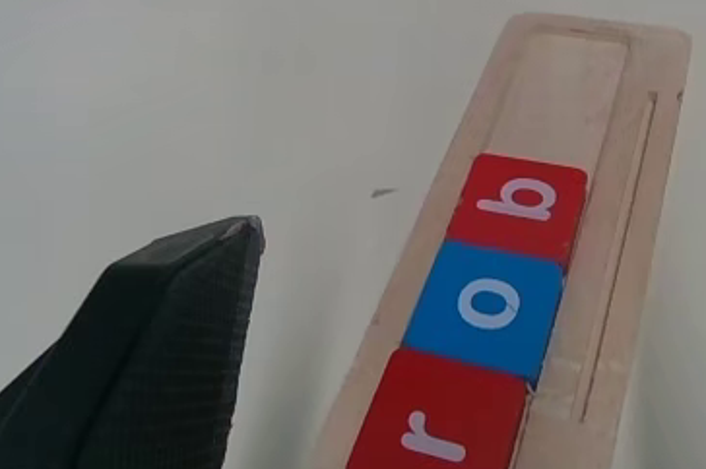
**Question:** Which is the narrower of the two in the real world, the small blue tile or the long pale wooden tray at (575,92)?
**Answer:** The small blue tile.

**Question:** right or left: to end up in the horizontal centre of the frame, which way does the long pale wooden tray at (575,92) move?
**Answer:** Left.

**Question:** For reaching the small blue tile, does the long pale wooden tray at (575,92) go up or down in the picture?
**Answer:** Down.

